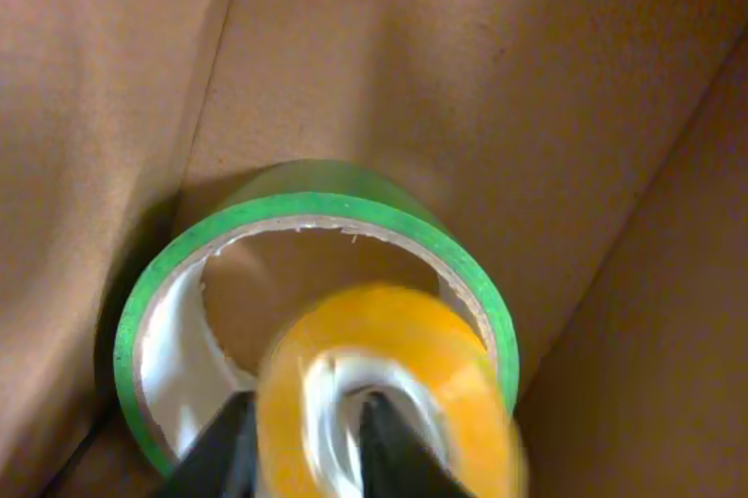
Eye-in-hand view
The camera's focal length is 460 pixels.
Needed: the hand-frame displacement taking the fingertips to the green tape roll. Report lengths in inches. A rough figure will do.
It needs 0 in right, 2 in up and 0 in forward.
